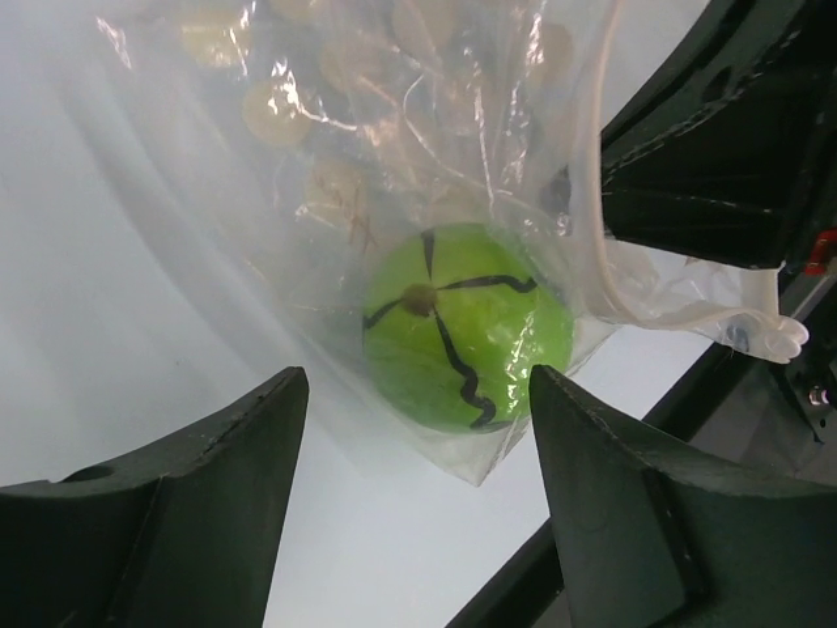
### How much do the fingers need to go left or right to get in line with the green fruit?
Taken left-right from the claw, the green fruit is located 16 mm to the right.

### With 30 mm more along my pointing direction, would I still be short of the green fruit?
No

